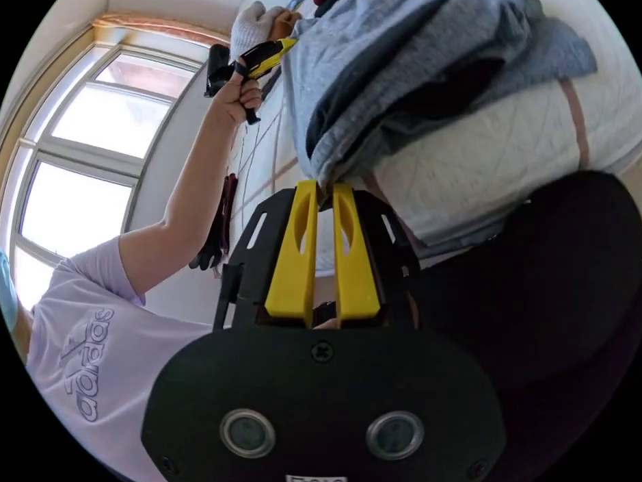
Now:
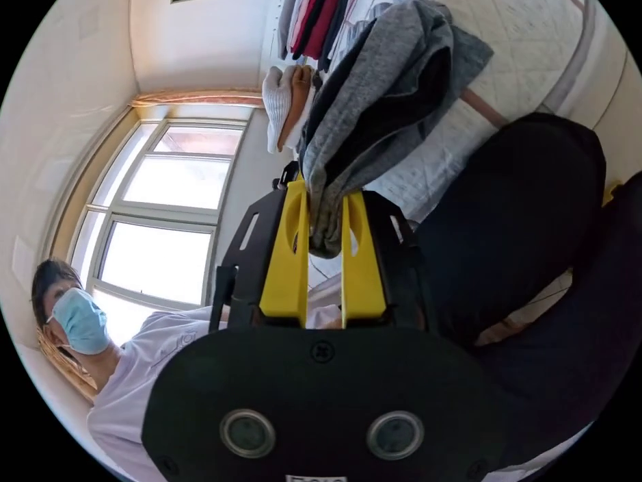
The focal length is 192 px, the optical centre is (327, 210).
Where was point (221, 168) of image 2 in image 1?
[159, 111]
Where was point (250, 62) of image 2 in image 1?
[231, 2]
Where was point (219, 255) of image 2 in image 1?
[138, 215]
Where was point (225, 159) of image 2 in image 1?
[167, 101]
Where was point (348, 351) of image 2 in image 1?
on the gripper
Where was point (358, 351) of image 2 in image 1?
on the gripper
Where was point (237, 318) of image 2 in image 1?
on the gripper
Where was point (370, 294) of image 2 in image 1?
moved
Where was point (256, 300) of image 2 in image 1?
on the gripper
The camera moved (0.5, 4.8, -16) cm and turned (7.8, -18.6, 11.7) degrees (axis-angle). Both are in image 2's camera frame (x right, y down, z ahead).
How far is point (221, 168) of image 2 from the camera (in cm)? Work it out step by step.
Same point in image 1: (159, 111)
Lens distortion: too large to triangulate
Estimated depth ≈ 184.0 cm
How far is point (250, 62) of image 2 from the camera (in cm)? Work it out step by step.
Same point in image 1: (231, 2)
Lens distortion: too large to triangulate
Estimated depth ≈ 177.7 cm
